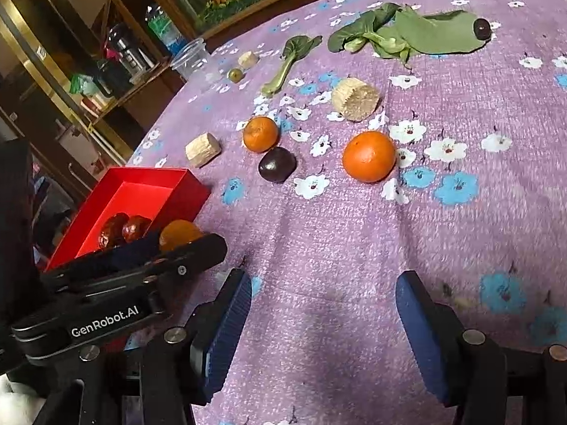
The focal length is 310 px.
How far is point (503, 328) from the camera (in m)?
0.108
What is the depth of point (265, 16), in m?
1.195
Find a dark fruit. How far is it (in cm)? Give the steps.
Location: (277, 162)
Edges: (263, 179), (289, 151)
Size in pixels = √((289 - 263)² + (179 - 151)²) = 38 px
Real size ≈ 2.8 cm
Distance from the camera = focal length × real size / size in pixels = 310 × 2.8 / 38 = 22.8 cm
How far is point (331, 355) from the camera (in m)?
0.137
